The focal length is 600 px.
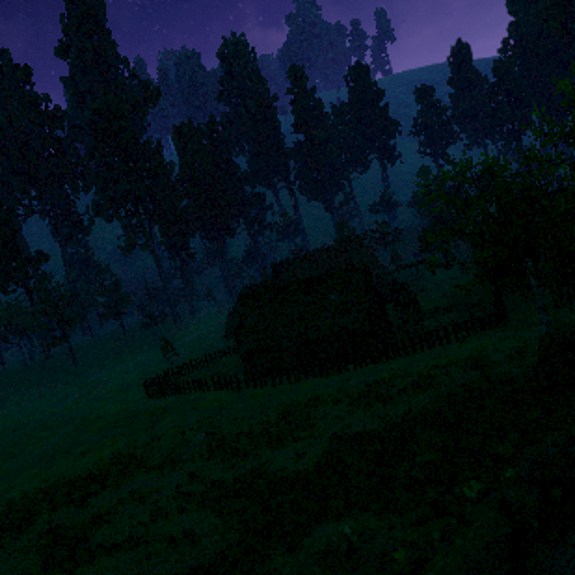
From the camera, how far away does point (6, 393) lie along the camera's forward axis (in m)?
73.7

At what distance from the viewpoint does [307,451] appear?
30.7m

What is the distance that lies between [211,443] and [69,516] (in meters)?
9.56

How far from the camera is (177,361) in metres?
69.5

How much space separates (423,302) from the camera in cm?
6823

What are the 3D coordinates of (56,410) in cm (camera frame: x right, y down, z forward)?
(-2518, 1330, 6110)

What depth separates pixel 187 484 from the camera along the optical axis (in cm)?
2964

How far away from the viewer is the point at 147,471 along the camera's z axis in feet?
108

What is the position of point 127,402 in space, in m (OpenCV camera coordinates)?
(-13.94, 9.93, 49.54)

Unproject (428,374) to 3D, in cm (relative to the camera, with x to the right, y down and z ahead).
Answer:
(802, 518, 3685)

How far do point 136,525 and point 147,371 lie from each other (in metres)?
45.2

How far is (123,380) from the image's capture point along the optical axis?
67348 millimetres

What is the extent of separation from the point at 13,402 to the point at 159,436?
4167cm

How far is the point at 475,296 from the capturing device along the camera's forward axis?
6461 cm

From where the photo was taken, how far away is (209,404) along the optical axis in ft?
135

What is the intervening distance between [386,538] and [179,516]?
1236 centimetres
